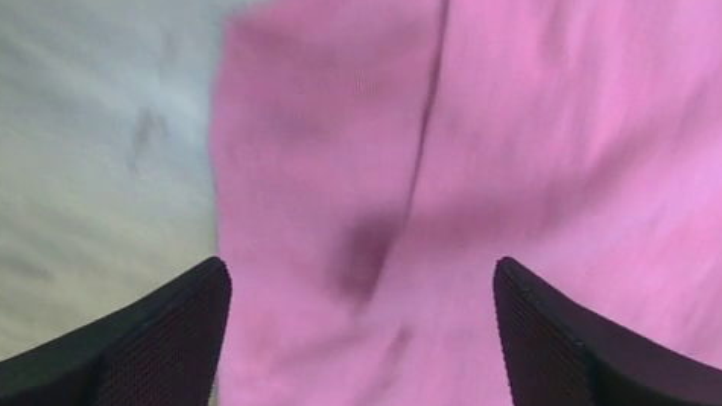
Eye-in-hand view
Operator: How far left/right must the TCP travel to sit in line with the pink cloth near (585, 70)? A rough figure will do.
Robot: 80 millimetres right
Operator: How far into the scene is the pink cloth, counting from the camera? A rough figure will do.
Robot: 216 millimetres
